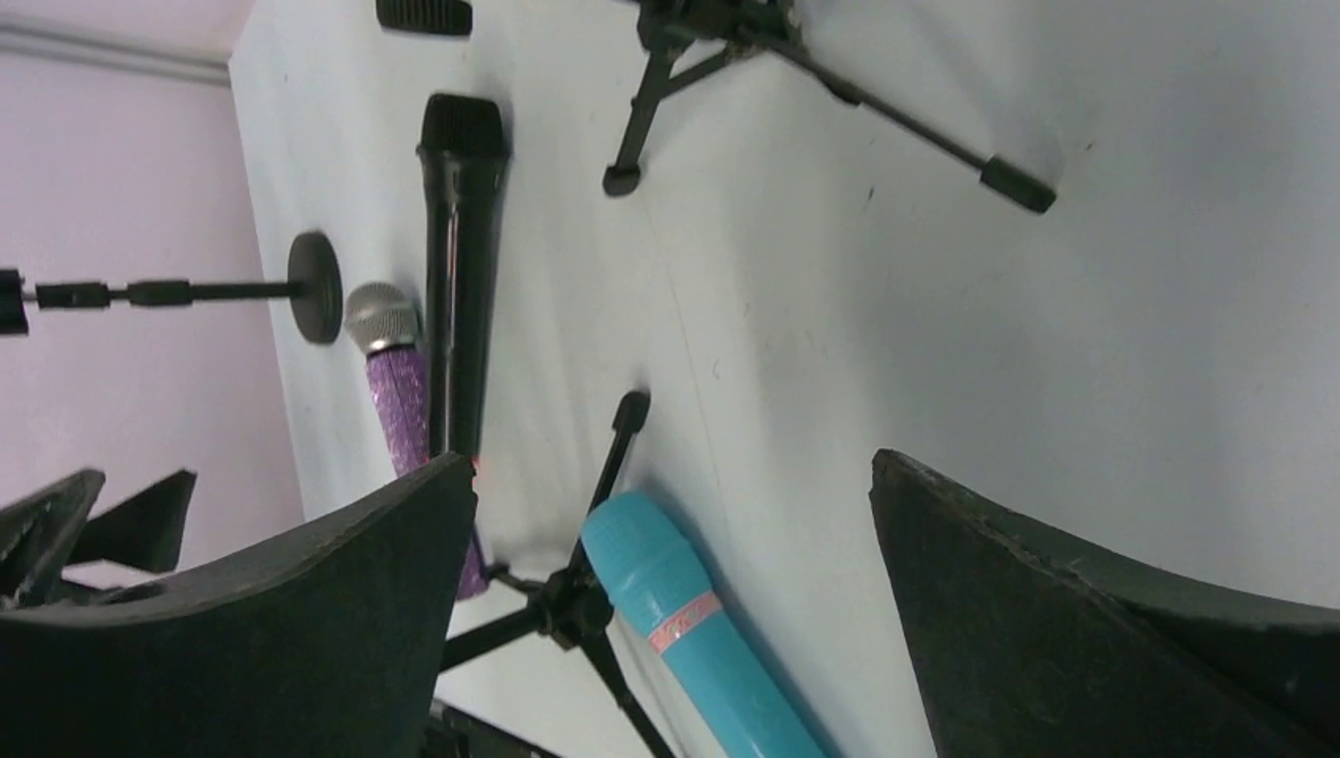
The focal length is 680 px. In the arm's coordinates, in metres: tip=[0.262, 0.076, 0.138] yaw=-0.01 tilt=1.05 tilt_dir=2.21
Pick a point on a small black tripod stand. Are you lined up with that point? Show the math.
Small black tripod stand: pixel (564, 615)
Where the gripper would land if it went straight down: (935, 400)
Gap right in the picture ≈ -0.177 m
Gap up in the picture ≈ -0.129 m
Picture right, in the arm's axes = (cos(yaw), sin(yaw)) = (cos(-0.01), sin(-0.01)) = (1.000, -0.010)
Picture up, in the arm's axes = (-sin(yaw), cos(yaw)) = (0.010, 1.000)
Move = gap right · picture right + gap up · picture up = -0.177 · (1.000, -0.010) + (-0.129) · (0.010, 1.000) = (-0.178, -0.127) m
Target = tip + move = (0.262, 0.076) + (-0.178, -0.127) = (0.084, -0.051) m
Distance to move = √((-0.178)² + (-0.127)²) = 0.219 m
Lined up (within 0.02 m)? 0.219 ≥ 0.02, so no
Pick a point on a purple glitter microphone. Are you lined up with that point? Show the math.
Purple glitter microphone: pixel (378, 315)
Where the gripper would land if it went straight down: (935, 400)
Gap right in the picture ≈ -0.396 m
Gap up in the picture ≈ 0.023 m
Picture right, in the arm's axes = (cos(yaw), sin(yaw)) = (cos(-0.01), sin(-0.01)) = (1.000, -0.010)
Picture up, in the arm's axes = (-sin(yaw), cos(yaw)) = (0.010, 1.000)
Move = gap right · picture right + gap up · picture up = -0.396 · (1.000, -0.010) + 0.023 · (0.010, 1.000) = (-0.396, 0.027) m
Target = tip + move = (0.262, 0.076) + (-0.396, 0.027) = (-0.134, 0.103) m
Distance to move = √((-0.396)² + 0.027²) = 0.397 m
Lined up (within 0.02 m)? 0.397 ≥ 0.02, so no
